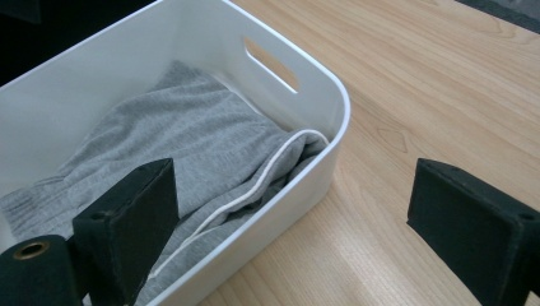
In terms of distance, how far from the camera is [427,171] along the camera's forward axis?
0.08 m

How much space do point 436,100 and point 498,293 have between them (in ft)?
0.73

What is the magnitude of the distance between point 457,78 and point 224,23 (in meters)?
0.22

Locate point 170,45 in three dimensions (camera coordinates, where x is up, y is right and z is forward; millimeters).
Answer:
(99, -91, 253)

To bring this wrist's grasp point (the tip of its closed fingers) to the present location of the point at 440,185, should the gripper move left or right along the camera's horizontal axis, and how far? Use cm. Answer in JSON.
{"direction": "right", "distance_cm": 4.1}

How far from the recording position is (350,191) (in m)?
0.22

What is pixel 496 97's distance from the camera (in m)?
0.24

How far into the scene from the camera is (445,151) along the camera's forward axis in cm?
22.2

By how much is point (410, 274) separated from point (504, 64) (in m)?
0.21

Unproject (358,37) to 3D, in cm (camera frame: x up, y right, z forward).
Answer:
(12.6, 9.8, 30.2)

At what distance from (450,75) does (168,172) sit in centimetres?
27.5

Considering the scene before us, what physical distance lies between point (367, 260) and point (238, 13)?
0.655 feet

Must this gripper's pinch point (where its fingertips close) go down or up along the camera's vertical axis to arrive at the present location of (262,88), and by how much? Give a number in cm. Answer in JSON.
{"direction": "up", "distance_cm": 6.3}

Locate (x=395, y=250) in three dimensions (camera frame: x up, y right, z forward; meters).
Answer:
(-0.068, 0.088, 0.193)

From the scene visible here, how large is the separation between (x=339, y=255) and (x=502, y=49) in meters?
0.25

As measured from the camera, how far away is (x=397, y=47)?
28.5 centimetres

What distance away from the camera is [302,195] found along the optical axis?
6.35 inches

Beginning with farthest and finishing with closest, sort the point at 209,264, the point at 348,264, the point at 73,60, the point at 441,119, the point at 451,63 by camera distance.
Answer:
1. the point at 451,63
2. the point at 441,119
3. the point at 73,60
4. the point at 348,264
5. the point at 209,264

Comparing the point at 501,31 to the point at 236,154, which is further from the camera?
the point at 501,31

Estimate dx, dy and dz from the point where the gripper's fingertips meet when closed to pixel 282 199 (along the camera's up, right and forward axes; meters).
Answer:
(-0.015, -0.003, 0.017)

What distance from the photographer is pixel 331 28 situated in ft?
1.04

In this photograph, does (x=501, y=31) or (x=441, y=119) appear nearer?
(x=441, y=119)

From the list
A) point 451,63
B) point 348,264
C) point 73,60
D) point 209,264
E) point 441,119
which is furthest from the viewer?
point 451,63

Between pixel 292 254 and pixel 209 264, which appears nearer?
pixel 209 264

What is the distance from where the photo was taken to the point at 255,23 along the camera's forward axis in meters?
0.19

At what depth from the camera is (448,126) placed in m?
0.23

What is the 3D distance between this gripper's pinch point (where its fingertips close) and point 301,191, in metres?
0.04
